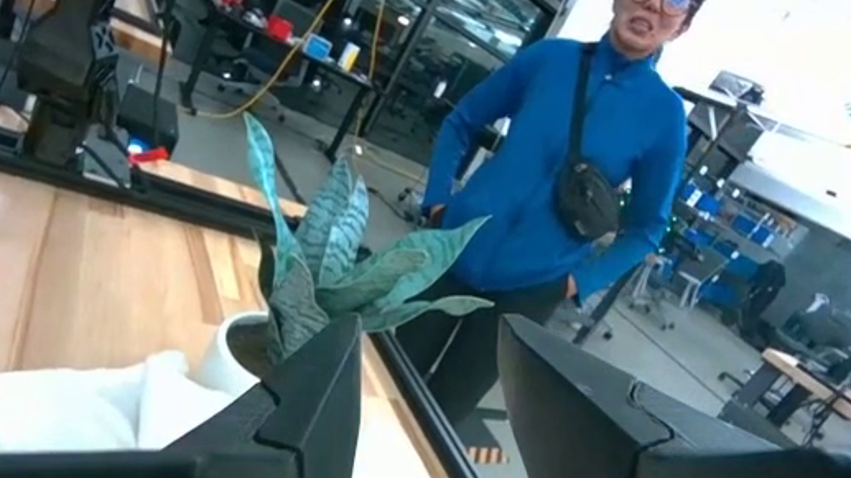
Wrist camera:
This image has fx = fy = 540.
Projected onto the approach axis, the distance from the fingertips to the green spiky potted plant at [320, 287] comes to 0.217 metres.
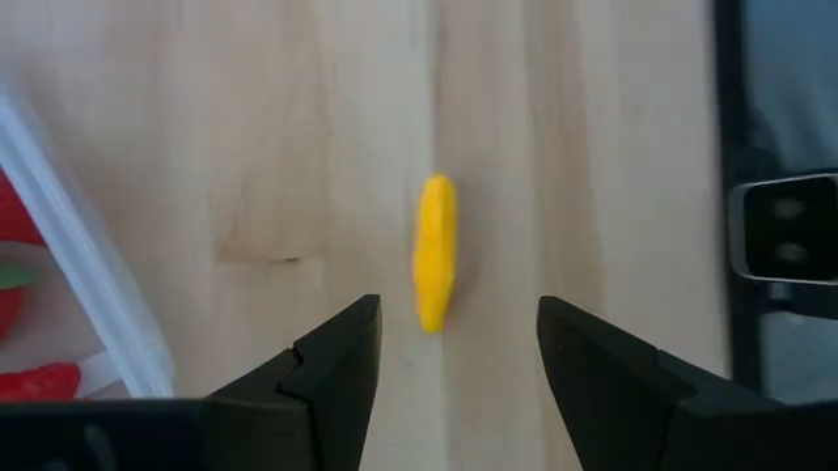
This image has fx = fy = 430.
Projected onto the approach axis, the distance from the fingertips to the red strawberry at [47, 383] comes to 0.022 metres.
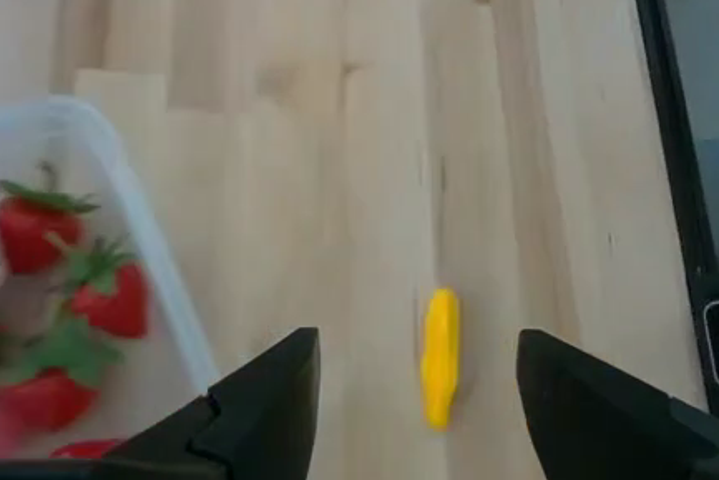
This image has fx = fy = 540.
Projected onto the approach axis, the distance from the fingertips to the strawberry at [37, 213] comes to 0.117 metres.
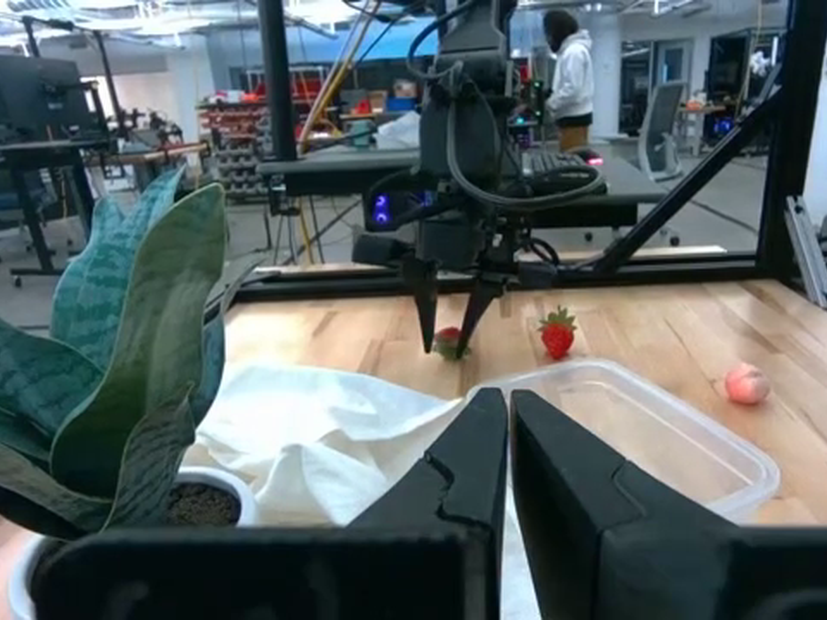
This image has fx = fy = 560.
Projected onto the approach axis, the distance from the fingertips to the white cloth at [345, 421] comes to 0.254 metres.
